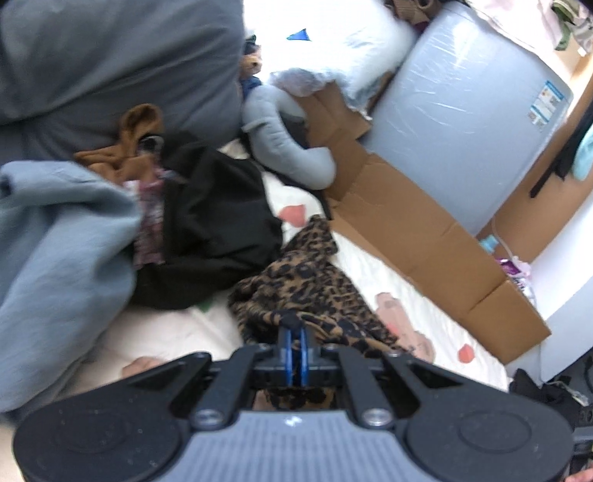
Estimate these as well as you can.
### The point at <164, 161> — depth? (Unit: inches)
That's 14.6 in.

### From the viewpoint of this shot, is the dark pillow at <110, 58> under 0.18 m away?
no

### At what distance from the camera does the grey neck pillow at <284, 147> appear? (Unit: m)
It's 0.597 m away.

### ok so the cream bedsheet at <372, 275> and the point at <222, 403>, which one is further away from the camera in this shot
The cream bedsheet at <372, 275> is deeper.

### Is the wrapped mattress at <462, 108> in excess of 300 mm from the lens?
yes

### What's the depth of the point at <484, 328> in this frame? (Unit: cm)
About 68.2 cm from the camera.

